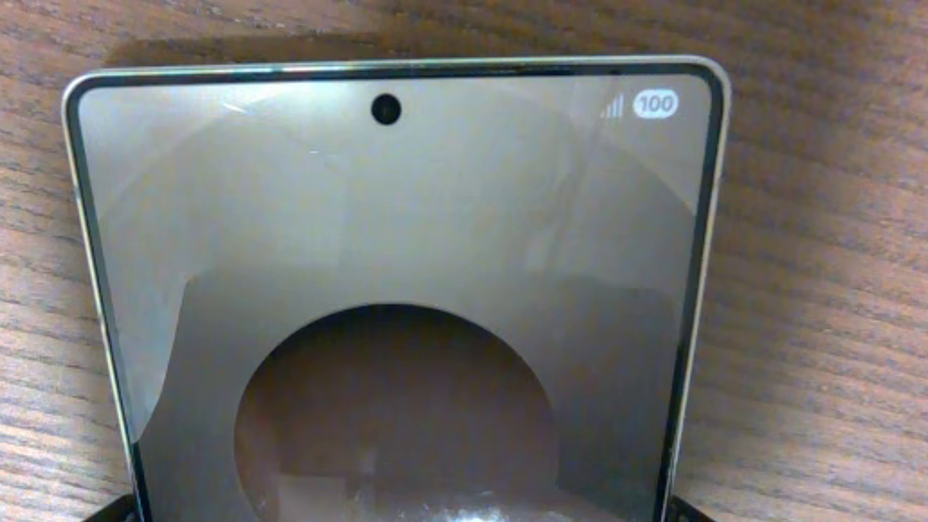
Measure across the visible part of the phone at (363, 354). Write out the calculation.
Physical size ≈ 8.4 cm
Endpoints: (108, 358), (690, 350)
Size in pixels = √((690 − 108)² + (358 − 350)²) = 582 px
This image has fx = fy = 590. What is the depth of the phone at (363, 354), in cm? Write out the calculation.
Distance from the camera = focal length × physical size ÷ size in pixels = 590 × 8.4 ÷ 582 = 8.5 cm
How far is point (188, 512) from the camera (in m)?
0.092
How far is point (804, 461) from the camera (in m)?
0.092
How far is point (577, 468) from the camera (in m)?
0.088
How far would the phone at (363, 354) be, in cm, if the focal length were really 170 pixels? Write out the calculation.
Distance from the camera = focal length × physical size ÷ size in pixels = 170 × 8.4 ÷ 582 = 2.5 cm
